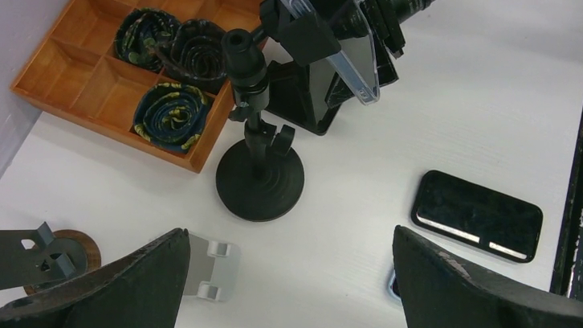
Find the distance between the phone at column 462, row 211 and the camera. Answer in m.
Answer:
0.425 m
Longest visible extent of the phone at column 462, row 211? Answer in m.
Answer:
0.151 m
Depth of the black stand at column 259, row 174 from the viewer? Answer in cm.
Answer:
42.0 cm
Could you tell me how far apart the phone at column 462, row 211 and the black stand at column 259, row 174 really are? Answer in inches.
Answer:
10.0 in
